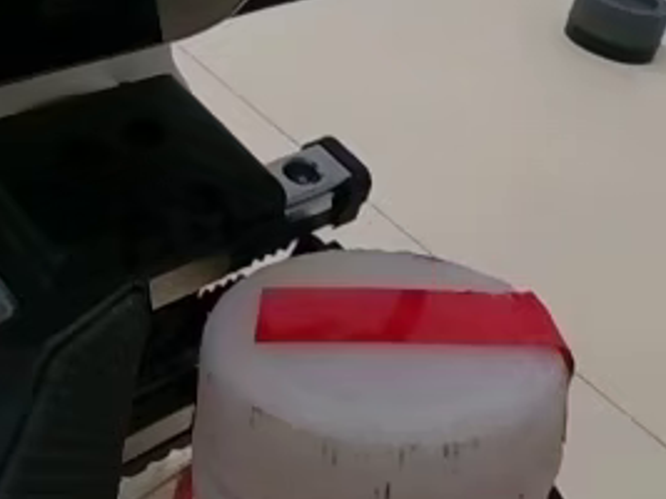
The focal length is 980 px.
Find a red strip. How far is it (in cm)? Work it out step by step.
Position in the image: (412, 323)
Edges: (260, 303), (560, 332)
Apparent size = √((560 − 260)² + (332 − 303)²) = 301 px
True size ≈ 3.4 cm
Depth = focal length × true size ÷ apparent size = 980 × 3.4 ÷ 301 = 11.1 cm
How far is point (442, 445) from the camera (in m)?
0.094
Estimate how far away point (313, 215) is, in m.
0.149
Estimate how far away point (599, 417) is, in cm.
34.5
